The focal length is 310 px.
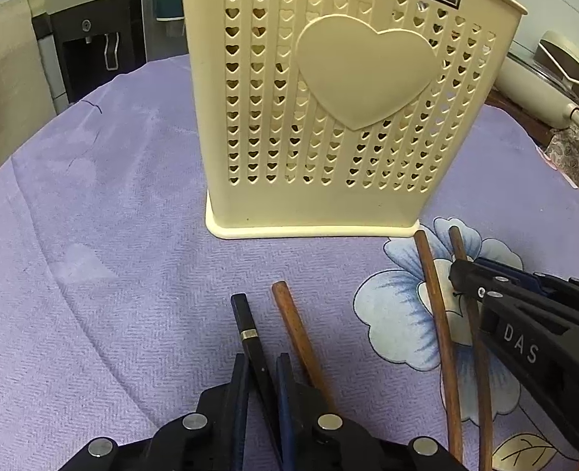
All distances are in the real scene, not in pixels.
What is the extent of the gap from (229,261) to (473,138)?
330 mm

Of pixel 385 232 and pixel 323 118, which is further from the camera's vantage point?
pixel 385 232

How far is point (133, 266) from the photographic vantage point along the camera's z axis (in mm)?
148

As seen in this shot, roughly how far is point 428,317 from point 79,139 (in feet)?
1.018

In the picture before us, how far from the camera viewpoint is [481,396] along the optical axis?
0.387 feet

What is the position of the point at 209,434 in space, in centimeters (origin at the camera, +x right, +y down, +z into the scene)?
(-1.9, 4.9, 6.3)

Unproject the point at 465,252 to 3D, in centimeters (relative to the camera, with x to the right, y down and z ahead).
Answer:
(11.6, 0.7, 18.0)

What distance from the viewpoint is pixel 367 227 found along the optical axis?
17.9cm

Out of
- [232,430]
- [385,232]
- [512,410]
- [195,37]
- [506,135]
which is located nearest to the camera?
[232,430]

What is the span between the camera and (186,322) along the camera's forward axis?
131 mm

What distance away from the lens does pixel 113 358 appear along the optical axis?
11.4 cm

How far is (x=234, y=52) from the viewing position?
0.096 metres

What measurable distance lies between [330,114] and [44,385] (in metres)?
0.176

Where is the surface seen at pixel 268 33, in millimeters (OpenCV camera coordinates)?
(-5, -71, 91)

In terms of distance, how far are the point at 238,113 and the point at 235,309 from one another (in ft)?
0.280

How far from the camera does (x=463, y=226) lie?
20.1 centimetres

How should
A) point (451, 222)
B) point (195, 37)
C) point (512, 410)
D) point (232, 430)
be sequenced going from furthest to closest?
point (451, 222)
point (512, 410)
point (195, 37)
point (232, 430)

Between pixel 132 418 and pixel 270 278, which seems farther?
pixel 270 278

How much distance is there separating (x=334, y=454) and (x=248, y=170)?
0.387 ft

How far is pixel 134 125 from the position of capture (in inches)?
9.62

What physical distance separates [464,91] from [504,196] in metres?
0.178

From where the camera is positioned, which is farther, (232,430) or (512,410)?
(512,410)

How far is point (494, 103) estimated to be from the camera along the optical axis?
1.795ft
